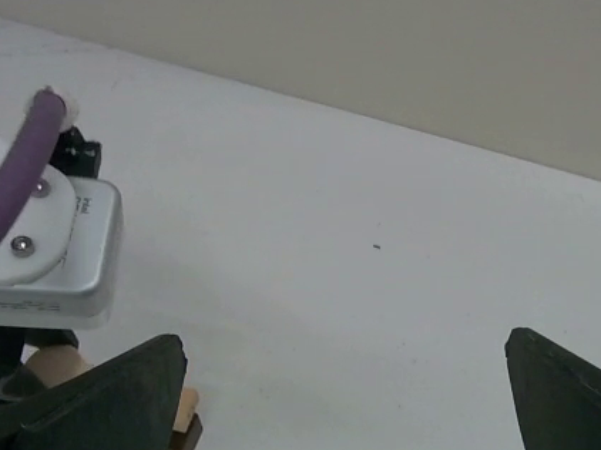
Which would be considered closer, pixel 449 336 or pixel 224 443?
pixel 224 443

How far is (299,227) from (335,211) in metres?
0.042

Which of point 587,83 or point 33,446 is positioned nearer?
point 33,446

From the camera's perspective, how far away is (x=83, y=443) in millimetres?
99

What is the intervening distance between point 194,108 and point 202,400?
0.370 metres

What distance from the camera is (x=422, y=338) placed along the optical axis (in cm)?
47.6

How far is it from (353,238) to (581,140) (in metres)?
0.279

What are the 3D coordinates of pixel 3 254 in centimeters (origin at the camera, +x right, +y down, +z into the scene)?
(-8.2, 0.8, 16.5)

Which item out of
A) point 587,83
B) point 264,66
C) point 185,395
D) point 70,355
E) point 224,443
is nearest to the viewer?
point 70,355

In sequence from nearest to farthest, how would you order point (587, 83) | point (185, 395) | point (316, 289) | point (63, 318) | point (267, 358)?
point (63, 318)
point (185, 395)
point (267, 358)
point (316, 289)
point (587, 83)

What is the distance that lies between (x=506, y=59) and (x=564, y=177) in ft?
0.514

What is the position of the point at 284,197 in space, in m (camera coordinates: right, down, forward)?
(-0.015, -0.028, 0.591)

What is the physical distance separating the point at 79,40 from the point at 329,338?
1.786ft

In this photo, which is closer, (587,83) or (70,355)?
(70,355)

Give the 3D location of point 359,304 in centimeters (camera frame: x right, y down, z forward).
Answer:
(5.3, 7.1, 50.0)

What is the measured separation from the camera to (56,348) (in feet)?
0.992

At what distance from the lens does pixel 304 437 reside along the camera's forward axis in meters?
0.417

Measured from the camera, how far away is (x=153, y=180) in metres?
0.604

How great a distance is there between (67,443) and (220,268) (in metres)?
0.435

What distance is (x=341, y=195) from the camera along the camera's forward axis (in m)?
0.592

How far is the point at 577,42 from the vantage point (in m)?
0.523

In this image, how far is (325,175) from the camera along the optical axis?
24.11 inches

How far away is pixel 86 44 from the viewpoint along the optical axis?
30.40 inches
